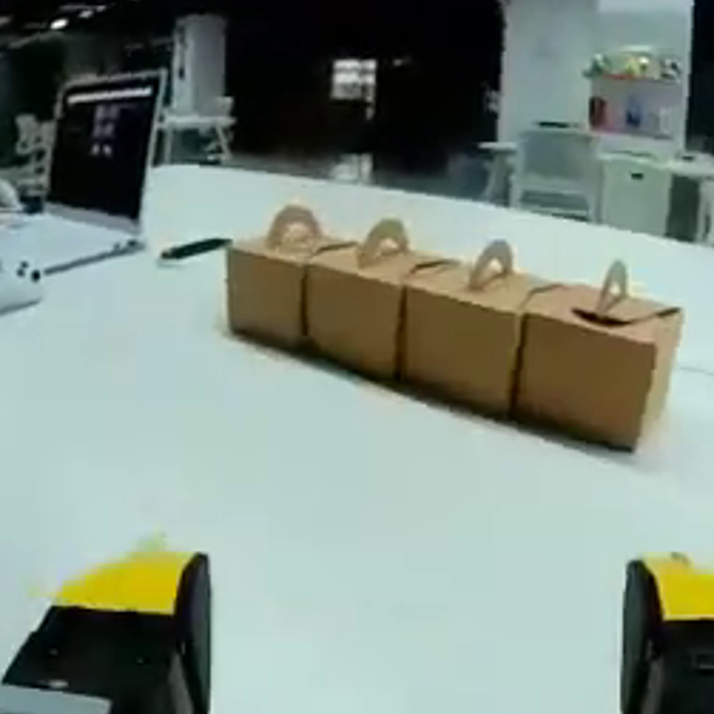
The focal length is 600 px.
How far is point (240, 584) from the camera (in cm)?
25.7
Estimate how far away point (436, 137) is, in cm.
528.6
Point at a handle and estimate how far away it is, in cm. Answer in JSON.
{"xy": [388, 237], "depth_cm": 50.9}
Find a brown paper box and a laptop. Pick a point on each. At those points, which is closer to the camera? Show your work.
Brown paper box: at (465, 308), depth ≈ 42.9 cm
Laptop: at (103, 143), depth ≈ 86.5 cm
Comparison: 42.9 < 86.5
Closer: brown paper box
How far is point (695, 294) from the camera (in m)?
0.744
